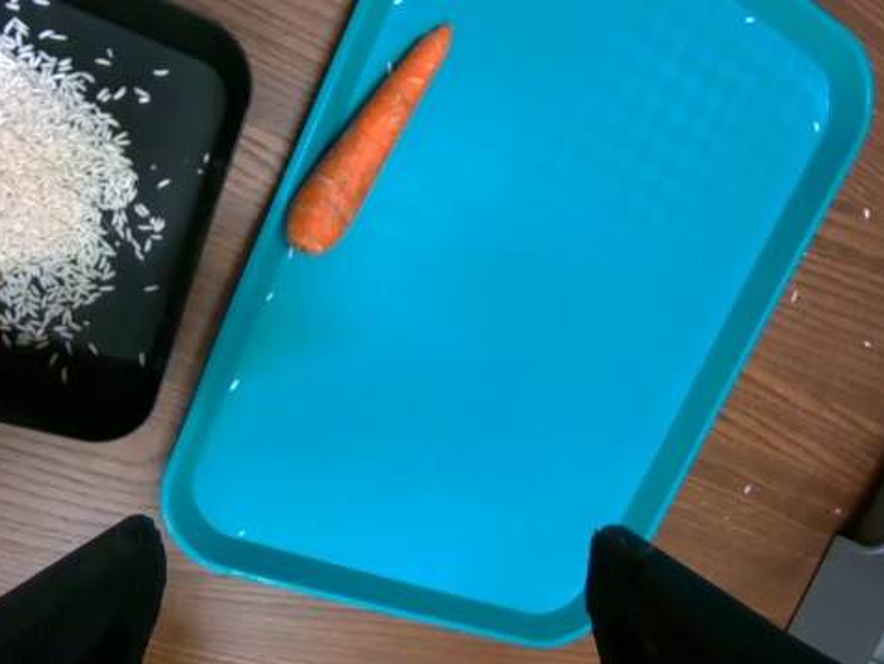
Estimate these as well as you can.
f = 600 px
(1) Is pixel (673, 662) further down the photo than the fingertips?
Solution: yes
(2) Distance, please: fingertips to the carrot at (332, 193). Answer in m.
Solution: 0.208 m
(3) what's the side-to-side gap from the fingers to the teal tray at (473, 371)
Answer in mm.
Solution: right by 55 mm
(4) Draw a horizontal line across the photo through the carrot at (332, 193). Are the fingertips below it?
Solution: yes
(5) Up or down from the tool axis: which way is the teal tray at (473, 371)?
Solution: down
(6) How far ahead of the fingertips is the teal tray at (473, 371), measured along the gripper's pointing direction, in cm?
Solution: 23.2 cm
